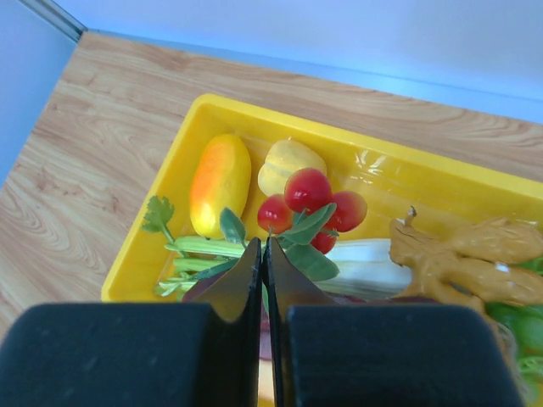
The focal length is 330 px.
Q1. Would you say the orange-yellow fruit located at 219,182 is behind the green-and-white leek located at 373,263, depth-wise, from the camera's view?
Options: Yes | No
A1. Yes

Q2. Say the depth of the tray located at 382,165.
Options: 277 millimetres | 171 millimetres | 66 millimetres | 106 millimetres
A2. 277 millimetres

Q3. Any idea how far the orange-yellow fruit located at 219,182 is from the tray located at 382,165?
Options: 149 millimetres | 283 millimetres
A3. 149 millimetres

